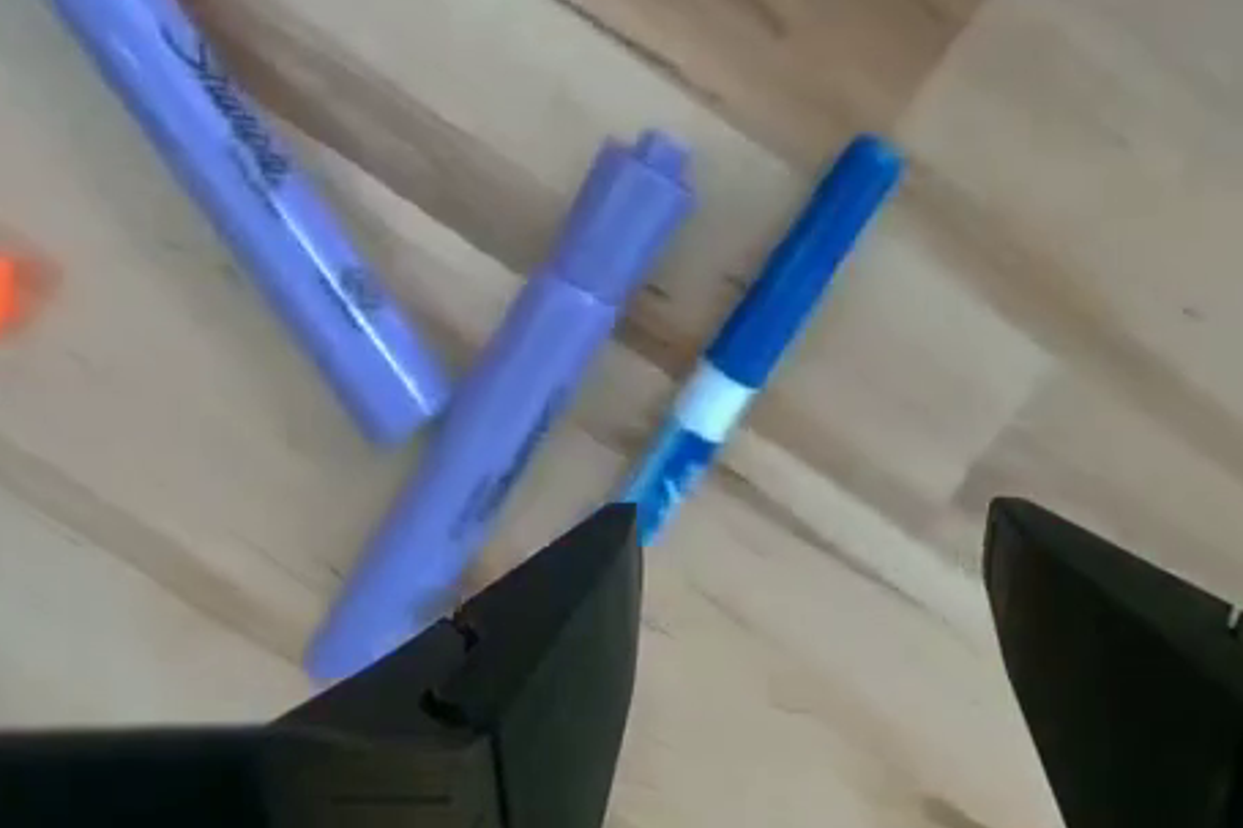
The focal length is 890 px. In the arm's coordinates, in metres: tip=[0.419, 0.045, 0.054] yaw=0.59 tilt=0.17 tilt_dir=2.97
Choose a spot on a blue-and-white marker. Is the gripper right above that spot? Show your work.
Blue-and-white marker: at (763, 326)
Where the gripper would land: (838, 402)
Error right in the image ≈ -0.014 m
Error up in the image ≈ 0.015 m
Image right, in the arm's axes = (cos(yaw), sin(yaw)) = (cos(0.59), sin(0.59)) = (0.831, 0.556)
Image up, in the arm's axes = (-sin(yaw), cos(yaw)) = (-0.556, 0.831)
Move = error right * image right + error up * image up = -0.014 * (0.831, 0.556) + 0.015 * (-0.556, 0.831) = (-0.020, 0.005) m
Target = tip + move = (0.419, 0.045) + (-0.020, 0.005) = (0.399, 0.050) m
Length of the move = sqrt((-0.020)^2 + 0.005^2) = 0.021 m
Lined up (within 0.02 m)? 0.021 >= 0.02, so no
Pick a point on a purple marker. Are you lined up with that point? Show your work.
Purple marker: at (137, 36)
Where the gripper would land: (838, 402)
Error right in the image ≈ -0.117 m
Error up in the image ≈ 0.064 m
Image right, in the arm's axes = (cos(yaw), sin(yaw)) = (cos(0.59), sin(0.59)) = (0.831, 0.556)
Image up, in the arm's axes = (-sin(yaw), cos(yaw)) = (-0.556, 0.831)
Move = error right * image right + error up * image up = -0.117 * (0.831, 0.556) + 0.064 * (-0.556, 0.831) = (-0.133, -0.012) m
Target = tip + move = (0.419, 0.045) + (-0.133, -0.012) = (0.286, 0.033) m
Length of the move = sqrt((-0.133)^2 + (-0.012)^2) = 0.134 m
Lined up (within 0.02 m)? 0.134 >= 0.02, so no
